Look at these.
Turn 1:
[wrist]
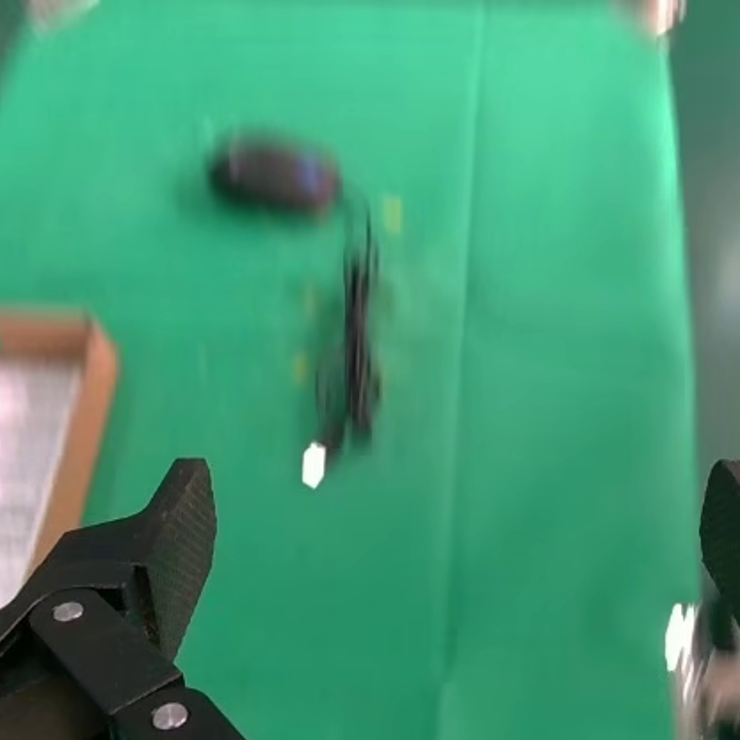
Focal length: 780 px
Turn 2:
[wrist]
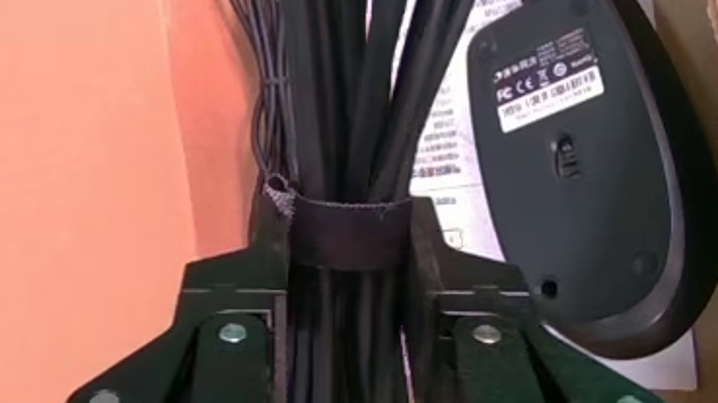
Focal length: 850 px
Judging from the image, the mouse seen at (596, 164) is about 4.0 inches long.
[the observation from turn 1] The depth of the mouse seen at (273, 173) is 20.2 inches.
